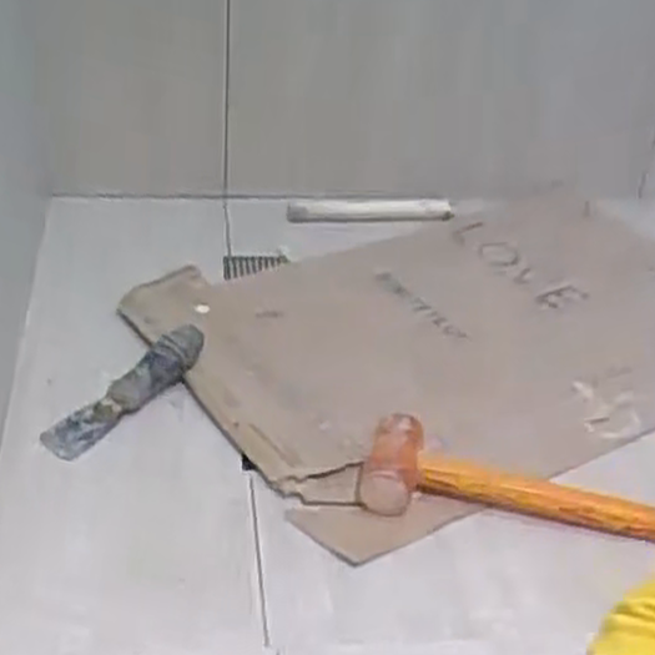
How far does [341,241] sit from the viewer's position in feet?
4.279

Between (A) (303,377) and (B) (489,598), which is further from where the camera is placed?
(A) (303,377)

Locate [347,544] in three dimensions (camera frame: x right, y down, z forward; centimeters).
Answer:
(1.8, 19.2, 88.5)

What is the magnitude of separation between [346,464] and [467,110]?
0.478 metres

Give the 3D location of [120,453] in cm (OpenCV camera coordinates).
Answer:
(-19.7, 12.0, 94.9)

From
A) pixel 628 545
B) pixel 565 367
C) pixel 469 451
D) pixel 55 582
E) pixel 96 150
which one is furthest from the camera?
pixel 96 150

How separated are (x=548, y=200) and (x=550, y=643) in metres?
0.841

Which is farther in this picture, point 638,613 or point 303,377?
point 303,377

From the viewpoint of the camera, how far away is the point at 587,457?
1006mm

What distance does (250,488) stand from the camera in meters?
0.928

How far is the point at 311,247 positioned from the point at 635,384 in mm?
431

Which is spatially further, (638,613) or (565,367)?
(565,367)

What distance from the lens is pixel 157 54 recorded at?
114.7cm

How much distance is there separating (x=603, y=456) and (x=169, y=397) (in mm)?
437

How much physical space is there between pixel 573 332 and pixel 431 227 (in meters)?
0.249

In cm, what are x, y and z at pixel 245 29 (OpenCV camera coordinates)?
(-8.2, -29.5, 101.1)

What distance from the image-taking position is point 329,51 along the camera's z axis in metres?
1.021

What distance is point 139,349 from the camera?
110.7 cm

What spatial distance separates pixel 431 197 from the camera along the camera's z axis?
1.394 meters

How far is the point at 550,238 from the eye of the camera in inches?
53.11

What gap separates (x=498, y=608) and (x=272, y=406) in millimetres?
311

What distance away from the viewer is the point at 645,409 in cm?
108.0

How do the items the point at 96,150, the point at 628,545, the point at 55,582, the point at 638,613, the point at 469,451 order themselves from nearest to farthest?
the point at 638,613 < the point at 55,582 < the point at 628,545 < the point at 469,451 < the point at 96,150
